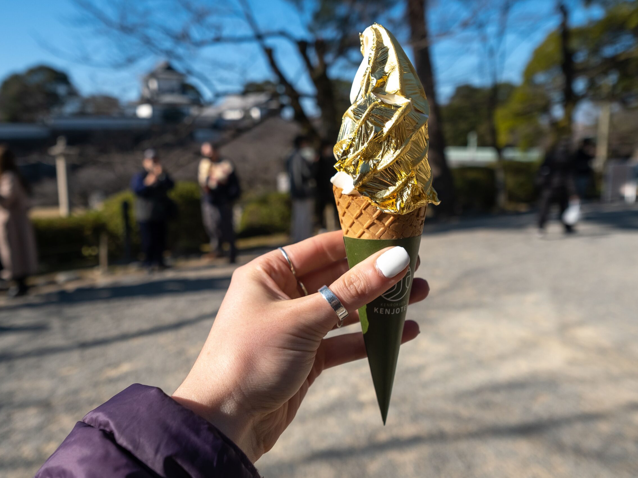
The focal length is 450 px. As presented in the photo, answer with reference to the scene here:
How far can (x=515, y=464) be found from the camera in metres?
2.58

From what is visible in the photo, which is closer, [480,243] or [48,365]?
[48,365]

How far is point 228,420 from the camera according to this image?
124 cm

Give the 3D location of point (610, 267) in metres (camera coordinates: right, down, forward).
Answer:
(4.10, 0.40, 6.41)

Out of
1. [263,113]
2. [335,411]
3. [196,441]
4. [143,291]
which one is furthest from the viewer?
[263,113]

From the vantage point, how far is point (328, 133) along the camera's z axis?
29.5 feet

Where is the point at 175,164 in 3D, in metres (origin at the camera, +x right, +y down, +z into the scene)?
(-2.80, -1.46, 8.78)

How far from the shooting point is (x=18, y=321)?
4.98 meters

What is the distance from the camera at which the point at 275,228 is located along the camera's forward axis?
9827mm

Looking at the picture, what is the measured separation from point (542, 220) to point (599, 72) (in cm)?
799

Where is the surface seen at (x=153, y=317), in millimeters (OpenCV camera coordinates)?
(-1863, 880, 5068)

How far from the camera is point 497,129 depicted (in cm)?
2146

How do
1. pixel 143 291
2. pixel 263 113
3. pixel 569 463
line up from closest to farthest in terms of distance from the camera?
pixel 569 463 < pixel 143 291 < pixel 263 113

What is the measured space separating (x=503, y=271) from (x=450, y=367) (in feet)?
10.0

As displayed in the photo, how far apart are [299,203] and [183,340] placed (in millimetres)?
3684

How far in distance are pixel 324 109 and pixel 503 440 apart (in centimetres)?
740

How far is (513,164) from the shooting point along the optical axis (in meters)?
14.6

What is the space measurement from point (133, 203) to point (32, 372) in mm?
4757

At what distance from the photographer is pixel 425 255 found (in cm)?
720

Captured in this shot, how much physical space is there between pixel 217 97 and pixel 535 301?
6328 millimetres

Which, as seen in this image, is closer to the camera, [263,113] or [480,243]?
[480,243]

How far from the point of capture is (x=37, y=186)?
14635 millimetres

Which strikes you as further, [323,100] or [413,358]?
[323,100]
